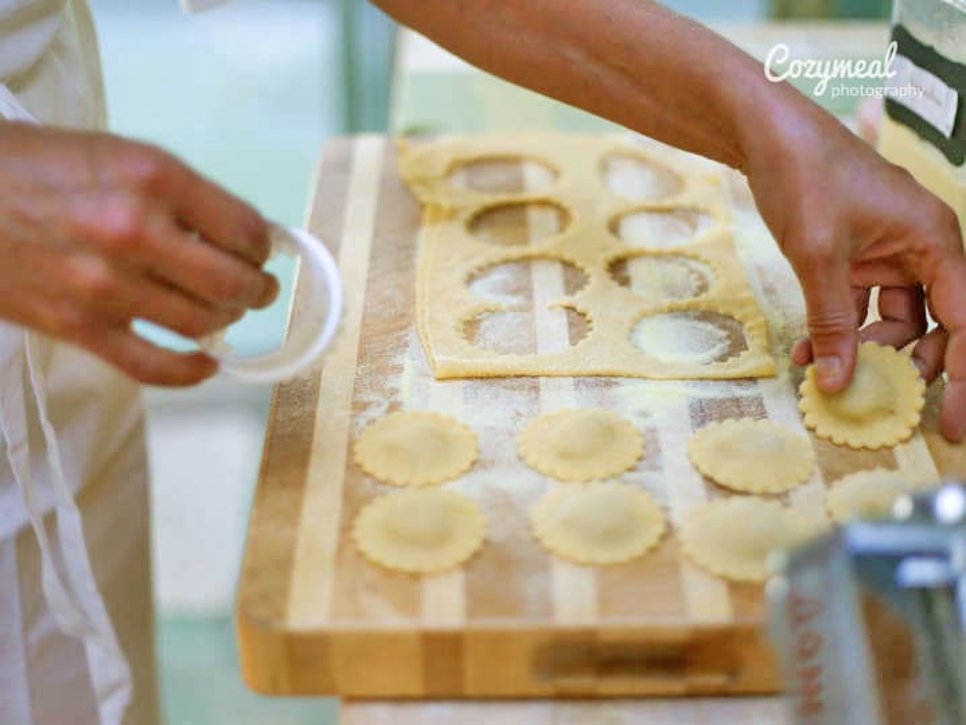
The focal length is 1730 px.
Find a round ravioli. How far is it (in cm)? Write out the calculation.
Location: (598, 522)
Opposite edges: (530, 521), (665, 525)
Apparent size = √((665 − 530)² + (525 − 521)²) = 135 px
Actual size ≈ 6.1 cm
Distance = focal length × actual size / apparent size = 1730 × 6.1 / 135 = 78.2 cm
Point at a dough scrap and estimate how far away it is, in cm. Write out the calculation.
Location: (573, 249)
Opposite edges: (423, 219), (756, 303)
Apparent size = √((756 − 423)² + (303 − 219)²) = 343 px
Actual size ≈ 20.0 cm
Distance = focal length × actual size / apparent size = 1730 × 20.0 / 343 = 100.9 cm
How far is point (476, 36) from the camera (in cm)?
97.7
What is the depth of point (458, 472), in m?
0.824
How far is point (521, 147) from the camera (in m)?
1.141
